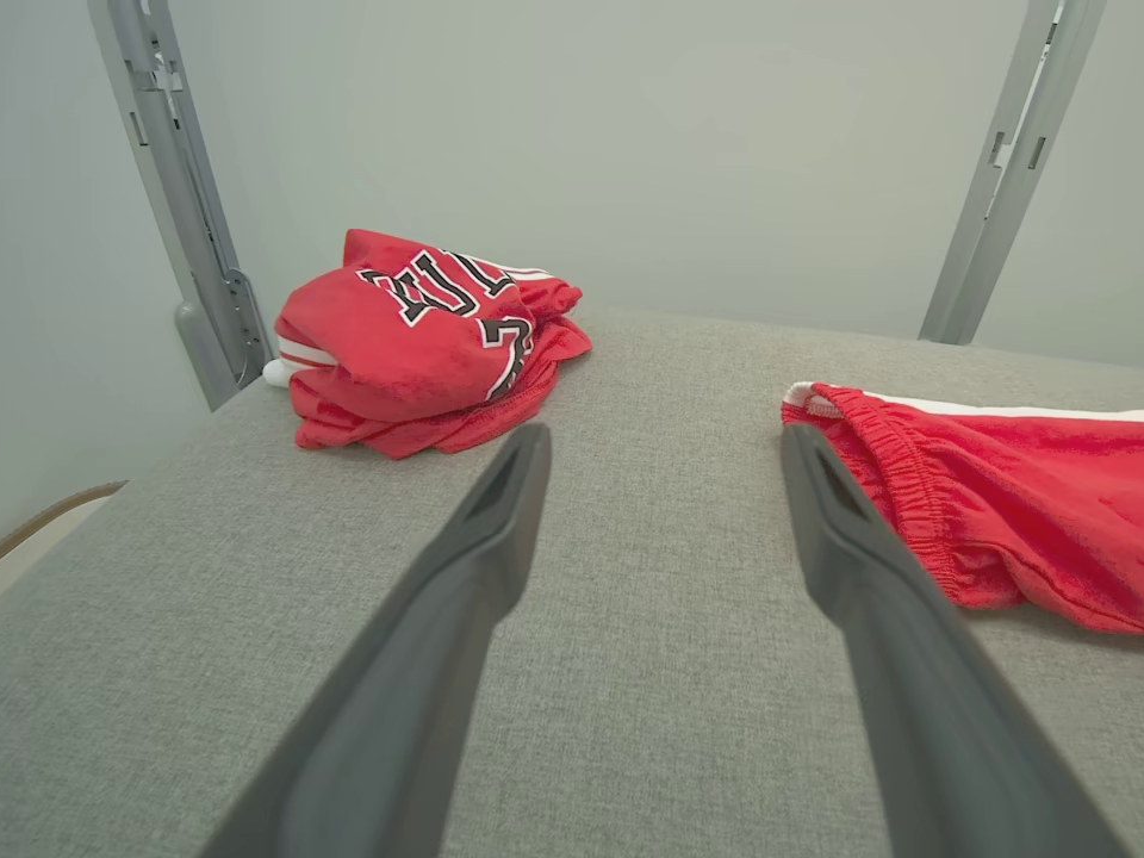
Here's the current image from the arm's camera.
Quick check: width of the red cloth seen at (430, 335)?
roughly 156 mm
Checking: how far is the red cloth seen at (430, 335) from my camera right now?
roughly 290 mm
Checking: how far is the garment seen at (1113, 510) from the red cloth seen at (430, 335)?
roughly 318 mm
